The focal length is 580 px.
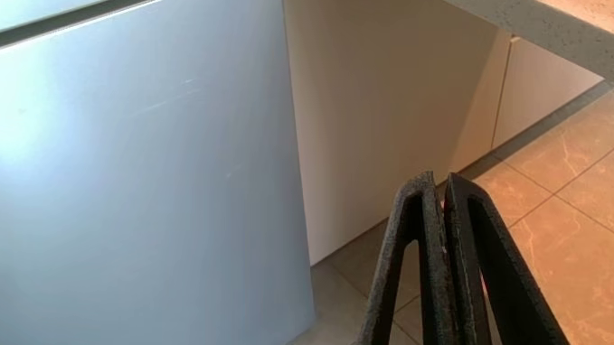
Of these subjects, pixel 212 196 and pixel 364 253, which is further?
pixel 364 253

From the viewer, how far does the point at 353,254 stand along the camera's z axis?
1331 mm

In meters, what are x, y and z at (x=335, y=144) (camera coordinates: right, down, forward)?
(0.056, -0.051, 1.077)

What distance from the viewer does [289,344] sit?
118.8 centimetres

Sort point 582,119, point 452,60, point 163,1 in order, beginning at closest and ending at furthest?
point 163,1
point 452,60
point 582,119

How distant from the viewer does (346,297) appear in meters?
1.256

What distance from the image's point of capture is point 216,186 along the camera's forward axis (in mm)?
844

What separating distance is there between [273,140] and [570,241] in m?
0.841

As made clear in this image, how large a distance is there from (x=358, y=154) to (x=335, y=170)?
0.192 ft

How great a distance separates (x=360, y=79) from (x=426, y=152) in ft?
1.055

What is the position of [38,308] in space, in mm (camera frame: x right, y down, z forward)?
(-331, 171, 768)

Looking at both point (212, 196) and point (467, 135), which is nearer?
point (212, 196)

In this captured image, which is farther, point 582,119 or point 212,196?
point 582,119

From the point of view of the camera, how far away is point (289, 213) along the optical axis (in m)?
0.971

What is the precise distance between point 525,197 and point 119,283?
1028 mm

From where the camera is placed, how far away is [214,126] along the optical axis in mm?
792

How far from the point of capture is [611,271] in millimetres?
1242

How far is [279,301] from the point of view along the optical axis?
107.9cm

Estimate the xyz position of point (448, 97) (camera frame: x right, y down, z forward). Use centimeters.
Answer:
(30.2, -16.0, 122.0)

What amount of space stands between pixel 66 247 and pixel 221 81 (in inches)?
10.89

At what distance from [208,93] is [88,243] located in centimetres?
23.9

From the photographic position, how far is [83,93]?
66.5 centimetres

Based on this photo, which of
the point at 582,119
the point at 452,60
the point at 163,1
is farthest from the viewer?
the point at 582,119
